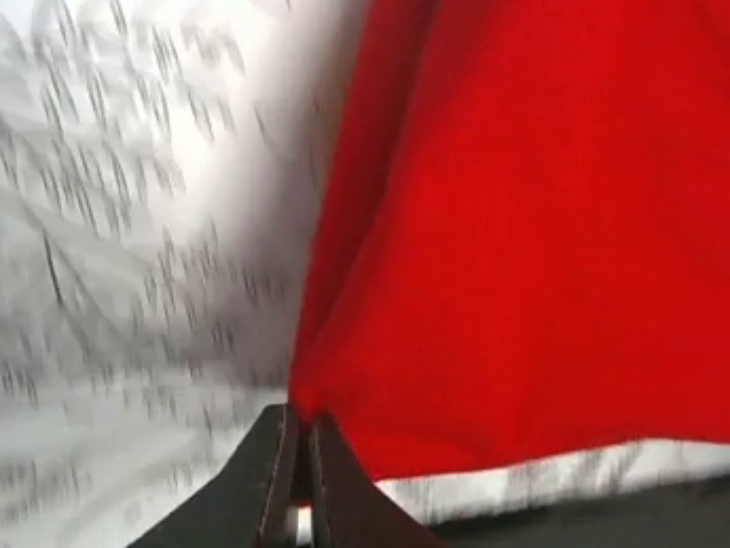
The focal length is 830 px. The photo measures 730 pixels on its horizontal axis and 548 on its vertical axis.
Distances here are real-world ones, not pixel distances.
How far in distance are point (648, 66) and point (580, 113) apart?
0.76 inches

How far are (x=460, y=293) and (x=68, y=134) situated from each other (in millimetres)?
72

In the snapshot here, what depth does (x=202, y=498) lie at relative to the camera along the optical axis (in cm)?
9.6

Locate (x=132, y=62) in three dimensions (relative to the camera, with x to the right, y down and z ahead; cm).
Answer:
(-3.4, -3.1, 12.2)

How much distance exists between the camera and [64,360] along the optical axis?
0.145 meters

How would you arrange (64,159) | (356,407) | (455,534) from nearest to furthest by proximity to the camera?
(64,159) < (356,407) < (455,534)

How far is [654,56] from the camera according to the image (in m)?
0.158

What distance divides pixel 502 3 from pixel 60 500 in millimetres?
125

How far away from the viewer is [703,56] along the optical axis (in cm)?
16.4

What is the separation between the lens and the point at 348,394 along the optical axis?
0.486ft

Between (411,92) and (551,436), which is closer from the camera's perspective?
(411,92)

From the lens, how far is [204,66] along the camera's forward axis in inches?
5.04

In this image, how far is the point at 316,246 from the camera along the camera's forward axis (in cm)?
14.5

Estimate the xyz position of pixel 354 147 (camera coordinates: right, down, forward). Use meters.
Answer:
(-0.002, -0.021, 0.139)

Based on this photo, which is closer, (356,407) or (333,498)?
(333,498)

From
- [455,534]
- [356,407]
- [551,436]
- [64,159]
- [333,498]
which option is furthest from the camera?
[455,534]

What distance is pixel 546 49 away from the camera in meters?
0.138

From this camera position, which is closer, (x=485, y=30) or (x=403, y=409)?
(x=485, y=30)

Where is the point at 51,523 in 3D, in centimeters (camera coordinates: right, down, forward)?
(-6.5, 5.2, 16.5)

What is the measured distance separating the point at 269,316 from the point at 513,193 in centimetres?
5.2

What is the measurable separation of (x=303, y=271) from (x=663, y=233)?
0.255 ft

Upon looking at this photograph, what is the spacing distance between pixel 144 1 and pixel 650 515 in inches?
10.01

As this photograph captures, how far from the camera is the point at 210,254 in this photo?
5.82 inches
